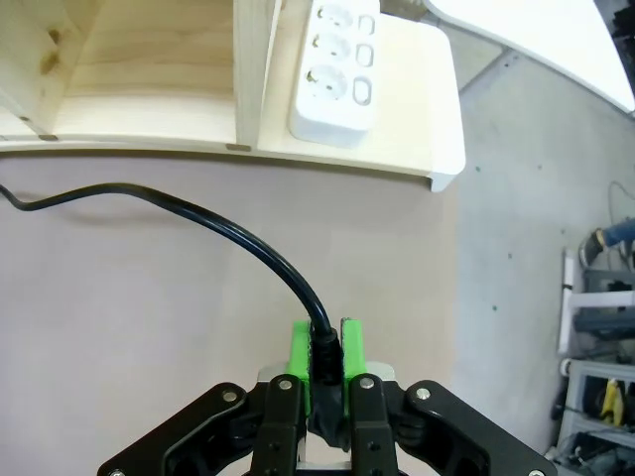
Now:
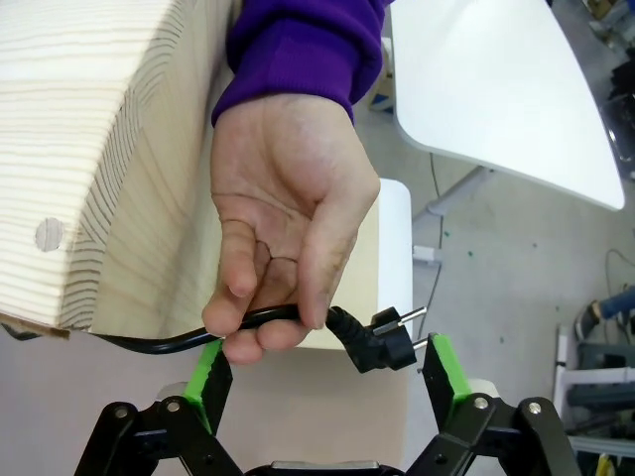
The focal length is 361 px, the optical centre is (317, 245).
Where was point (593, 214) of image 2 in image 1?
[596, 145]
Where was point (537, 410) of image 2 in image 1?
on the gripper
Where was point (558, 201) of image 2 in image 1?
[561, 128]
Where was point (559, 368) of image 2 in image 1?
[565, 291]
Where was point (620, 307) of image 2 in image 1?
[623, 236]
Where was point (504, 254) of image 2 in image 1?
[510, 172]
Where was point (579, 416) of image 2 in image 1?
[585, 343]
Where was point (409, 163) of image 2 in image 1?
hidden
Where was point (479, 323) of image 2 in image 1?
[488, 238]
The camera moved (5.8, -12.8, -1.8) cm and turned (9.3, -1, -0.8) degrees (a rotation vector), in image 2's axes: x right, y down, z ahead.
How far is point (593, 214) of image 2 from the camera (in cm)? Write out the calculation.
In image 1: (596, 145)
Lens distortion: too large to triangulate
Depth by eye ≈ 179.4 cm
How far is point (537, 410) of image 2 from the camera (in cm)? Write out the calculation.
In image 1: it moves with the camera, so can't triangulate
Depth by eye ≈ 8.4 cm
